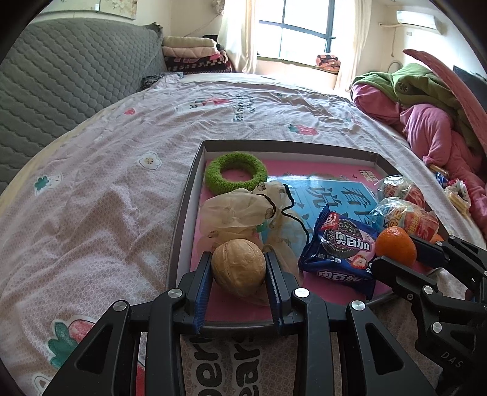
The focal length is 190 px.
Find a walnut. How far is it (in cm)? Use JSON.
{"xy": [238, 267], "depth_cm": 9.8}
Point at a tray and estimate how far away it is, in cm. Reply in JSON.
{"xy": [182, 231], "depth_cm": 13.7}
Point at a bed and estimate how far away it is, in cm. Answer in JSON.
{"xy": [100, 194], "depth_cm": 17.9}
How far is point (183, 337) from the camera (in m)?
0.10
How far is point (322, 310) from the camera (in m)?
0.07
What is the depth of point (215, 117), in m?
0.38
